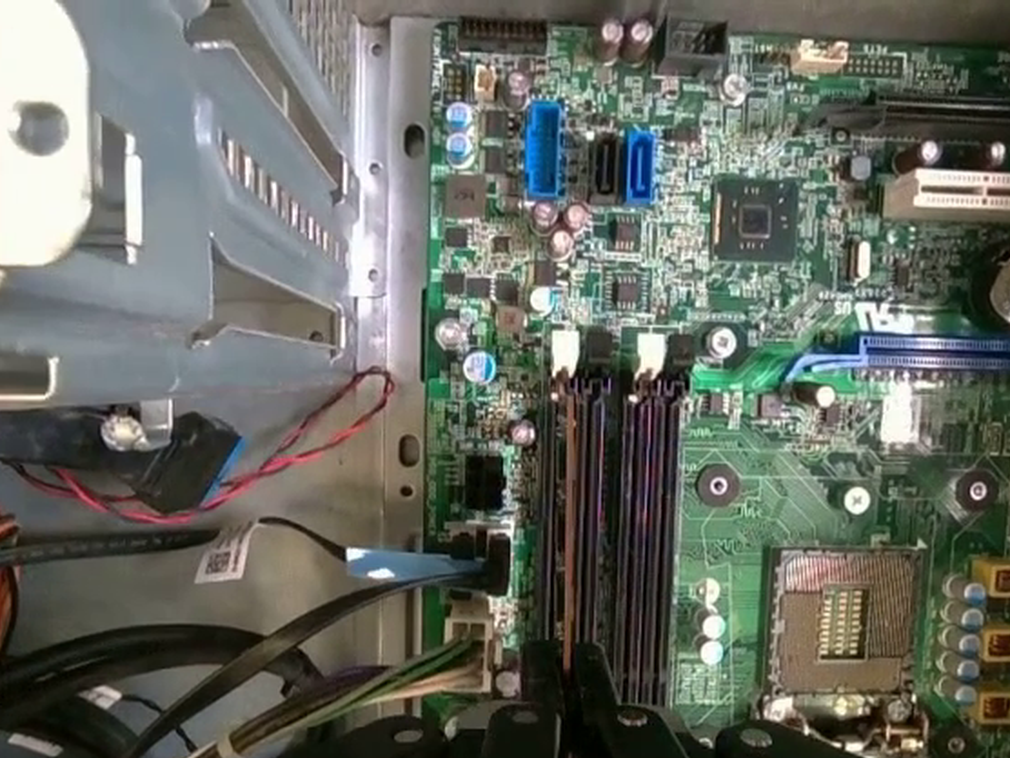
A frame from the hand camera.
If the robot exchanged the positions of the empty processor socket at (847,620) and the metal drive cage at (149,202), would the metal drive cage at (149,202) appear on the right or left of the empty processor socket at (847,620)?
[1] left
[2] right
2

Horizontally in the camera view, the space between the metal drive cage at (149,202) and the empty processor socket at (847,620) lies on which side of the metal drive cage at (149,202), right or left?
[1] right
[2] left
1

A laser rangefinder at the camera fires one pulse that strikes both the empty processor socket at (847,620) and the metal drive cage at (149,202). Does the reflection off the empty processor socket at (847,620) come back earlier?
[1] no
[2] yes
1

